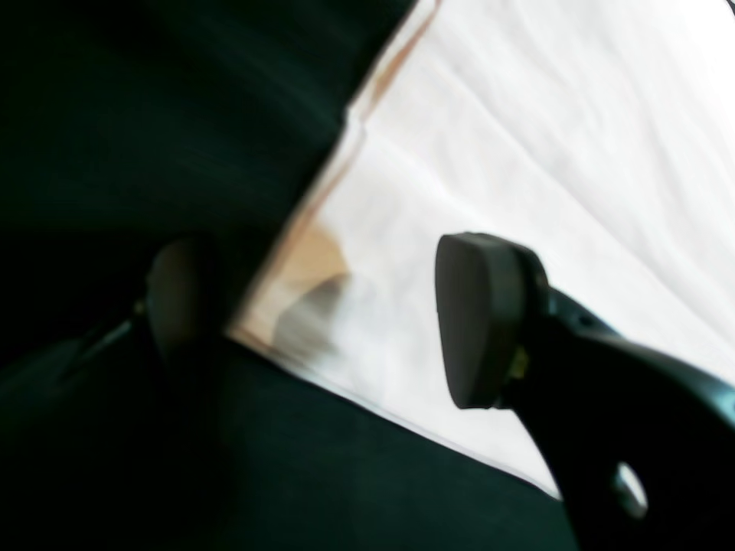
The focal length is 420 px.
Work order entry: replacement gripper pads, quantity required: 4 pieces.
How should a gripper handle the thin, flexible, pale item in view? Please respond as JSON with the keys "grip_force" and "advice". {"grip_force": "gentle", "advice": "Pinch the material lightly near an edge or corner, and lift slowly to avoid pulling or snagging it."}
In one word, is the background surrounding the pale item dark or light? Dark
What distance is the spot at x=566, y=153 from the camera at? 8 in
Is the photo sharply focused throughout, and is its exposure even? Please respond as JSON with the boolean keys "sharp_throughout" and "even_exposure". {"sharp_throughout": false, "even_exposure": false}
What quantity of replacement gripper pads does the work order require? 4 pieces
